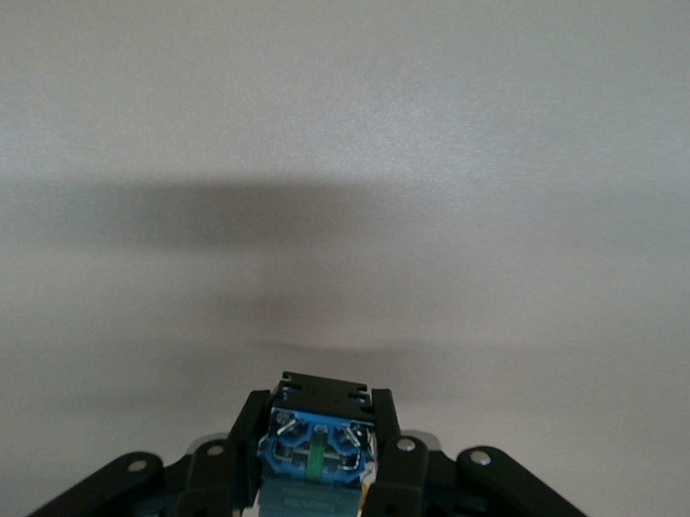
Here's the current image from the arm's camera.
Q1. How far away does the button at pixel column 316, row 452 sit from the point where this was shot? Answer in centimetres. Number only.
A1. 12.8

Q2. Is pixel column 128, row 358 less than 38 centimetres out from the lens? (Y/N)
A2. Y

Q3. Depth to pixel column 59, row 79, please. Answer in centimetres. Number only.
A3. 17.0

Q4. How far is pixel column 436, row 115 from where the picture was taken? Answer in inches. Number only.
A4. 7.0

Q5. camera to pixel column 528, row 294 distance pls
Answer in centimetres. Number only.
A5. 19.6

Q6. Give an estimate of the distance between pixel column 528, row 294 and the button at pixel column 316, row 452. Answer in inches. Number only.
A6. 4.9

